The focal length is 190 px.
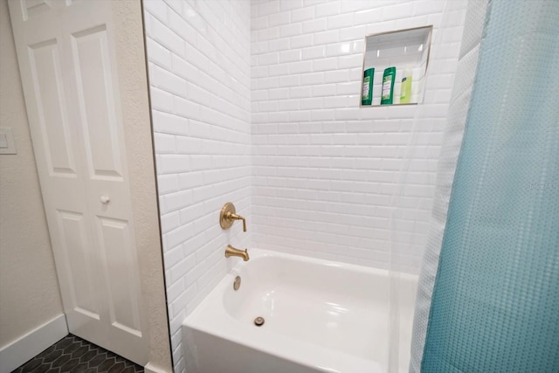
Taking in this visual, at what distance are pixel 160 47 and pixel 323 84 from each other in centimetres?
90

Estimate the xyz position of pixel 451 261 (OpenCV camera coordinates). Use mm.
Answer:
(350, 153, 392)

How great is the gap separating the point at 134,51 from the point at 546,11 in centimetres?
96

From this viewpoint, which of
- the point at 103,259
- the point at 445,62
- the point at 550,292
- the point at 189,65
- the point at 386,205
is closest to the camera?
the point at 550,292

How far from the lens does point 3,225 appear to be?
91 cm

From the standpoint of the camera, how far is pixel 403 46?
1156 millimetres

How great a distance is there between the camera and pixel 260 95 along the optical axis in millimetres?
1344

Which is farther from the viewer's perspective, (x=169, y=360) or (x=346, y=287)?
(x=346, y=287)

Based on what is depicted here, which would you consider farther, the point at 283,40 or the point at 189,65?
the point at 283,40

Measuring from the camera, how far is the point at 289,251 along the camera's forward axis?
1470 mm

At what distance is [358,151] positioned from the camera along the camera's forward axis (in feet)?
4.00

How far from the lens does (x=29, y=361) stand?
1.02m

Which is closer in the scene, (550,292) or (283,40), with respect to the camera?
(550,292)

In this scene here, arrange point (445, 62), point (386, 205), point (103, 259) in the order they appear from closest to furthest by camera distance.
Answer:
point (445, 62), point (103, 259), point (386, 205)

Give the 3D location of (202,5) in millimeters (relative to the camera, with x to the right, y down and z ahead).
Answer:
(-342, -800, 851)

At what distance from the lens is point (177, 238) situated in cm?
79

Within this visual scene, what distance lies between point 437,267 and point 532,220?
0.57 feet

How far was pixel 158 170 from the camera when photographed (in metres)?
0.69

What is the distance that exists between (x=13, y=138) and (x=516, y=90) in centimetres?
178

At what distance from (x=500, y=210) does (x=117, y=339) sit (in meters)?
1.63

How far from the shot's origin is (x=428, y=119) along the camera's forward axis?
59cm

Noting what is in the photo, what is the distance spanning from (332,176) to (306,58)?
0.77 meters

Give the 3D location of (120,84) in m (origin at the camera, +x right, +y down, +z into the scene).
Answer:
(-0.55, -0.36, 0.67)
